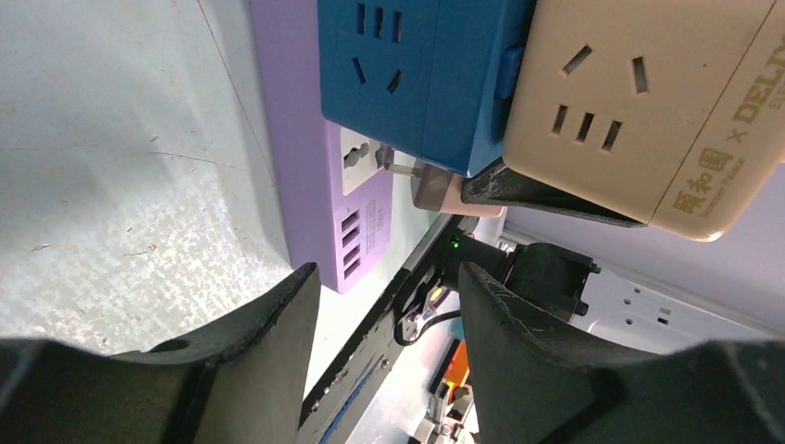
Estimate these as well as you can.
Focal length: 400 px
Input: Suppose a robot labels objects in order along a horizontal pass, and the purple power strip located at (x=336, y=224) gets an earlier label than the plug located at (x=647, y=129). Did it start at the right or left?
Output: left
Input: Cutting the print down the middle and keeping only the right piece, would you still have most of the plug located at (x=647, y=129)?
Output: yes
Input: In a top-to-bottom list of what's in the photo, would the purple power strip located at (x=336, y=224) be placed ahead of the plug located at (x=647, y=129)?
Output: no
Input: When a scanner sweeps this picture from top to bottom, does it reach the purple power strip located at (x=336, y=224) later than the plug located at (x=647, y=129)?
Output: yes
